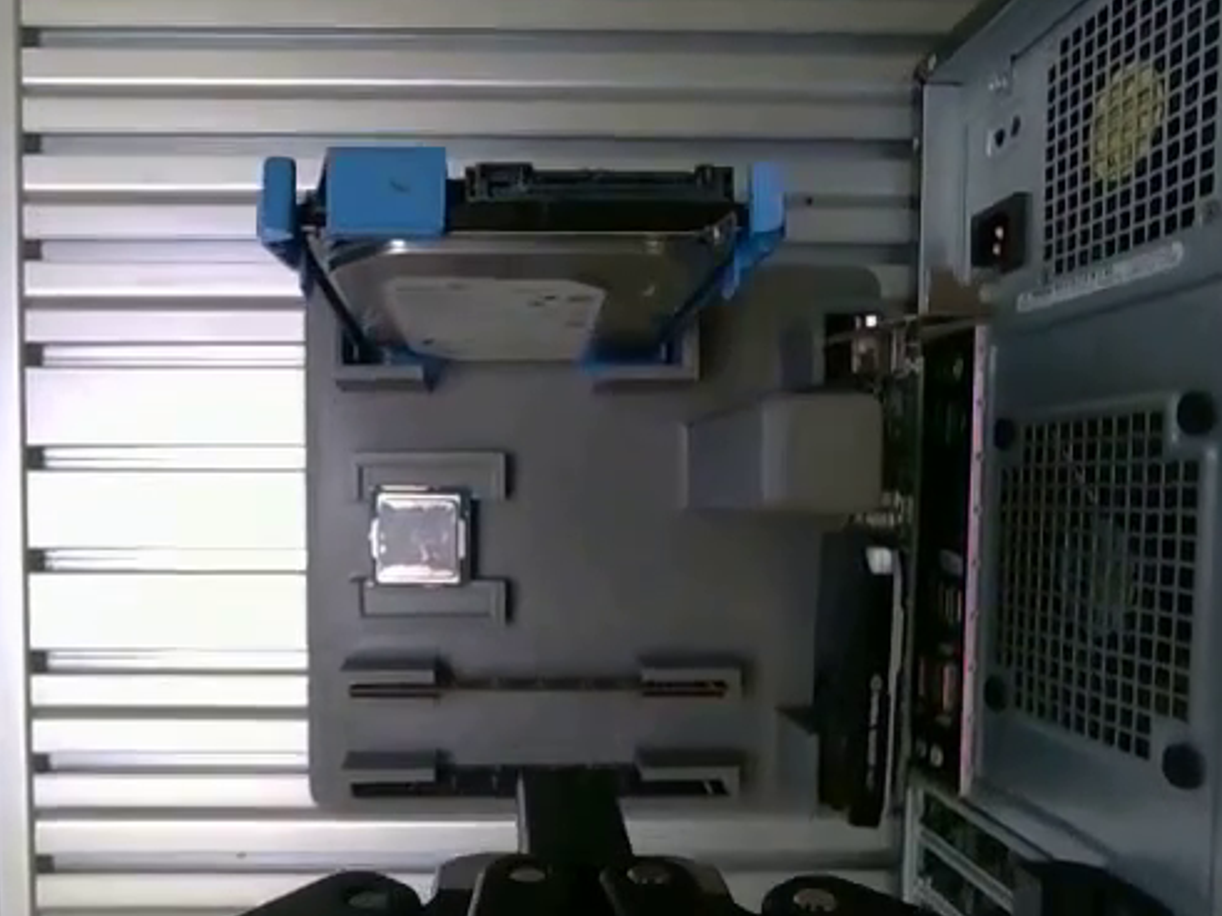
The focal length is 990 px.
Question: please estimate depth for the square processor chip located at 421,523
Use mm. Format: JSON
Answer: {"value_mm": 360}

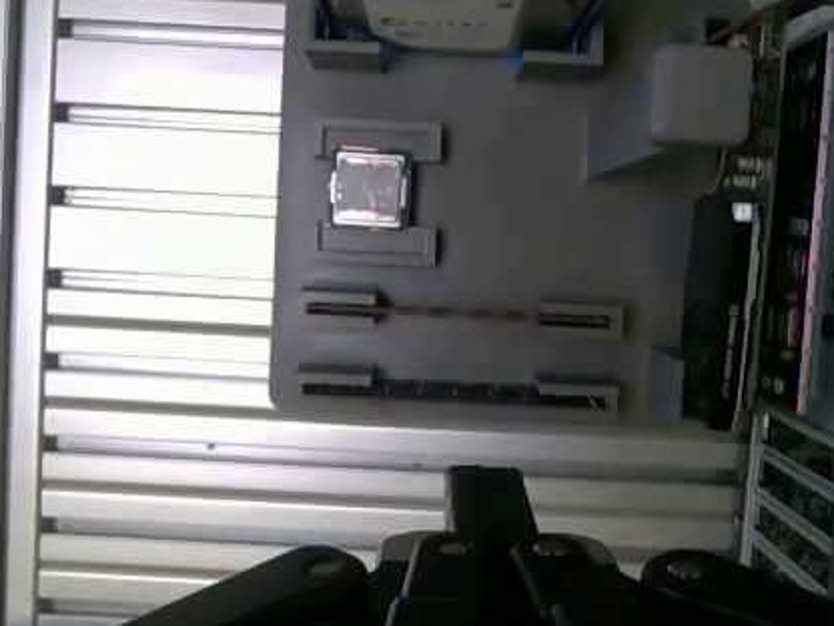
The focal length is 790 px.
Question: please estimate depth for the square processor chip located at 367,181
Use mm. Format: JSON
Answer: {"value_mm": 357}

